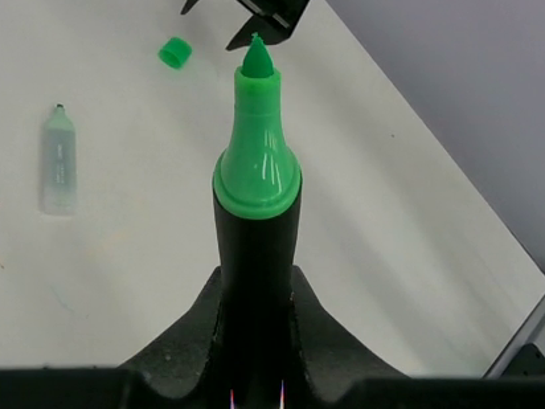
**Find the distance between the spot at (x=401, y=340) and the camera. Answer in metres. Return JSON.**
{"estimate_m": 0.493}

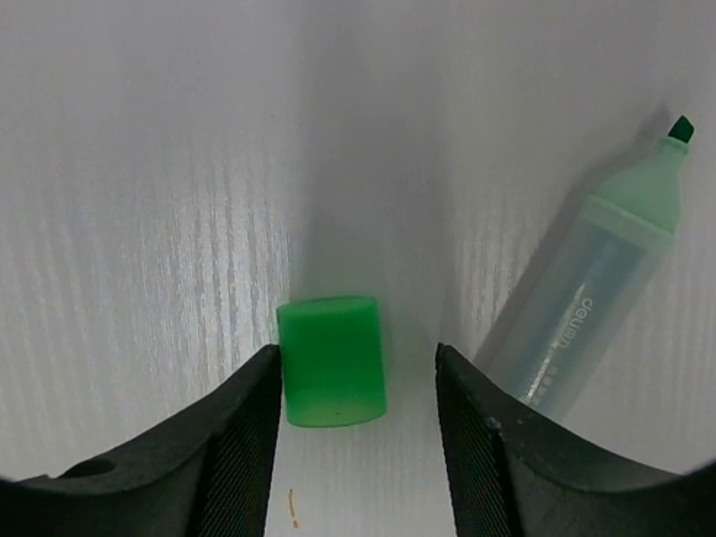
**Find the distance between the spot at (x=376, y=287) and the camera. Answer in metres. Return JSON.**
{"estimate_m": 0.151}

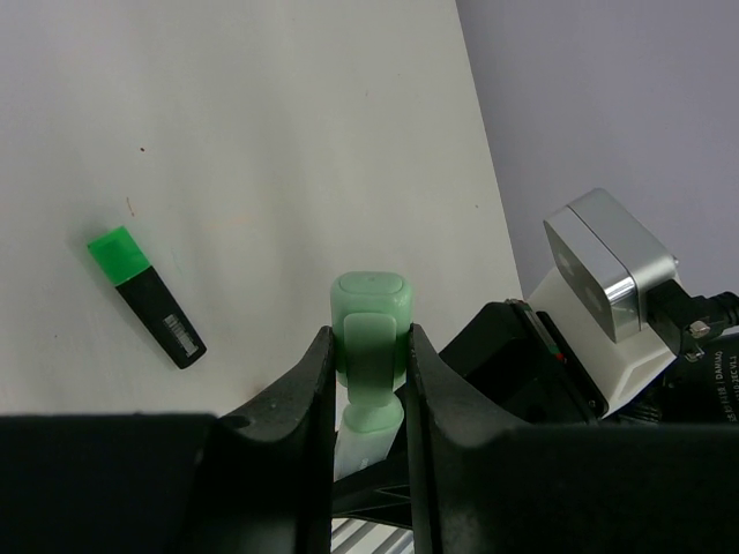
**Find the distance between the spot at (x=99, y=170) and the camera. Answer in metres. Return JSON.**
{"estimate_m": 0.303}

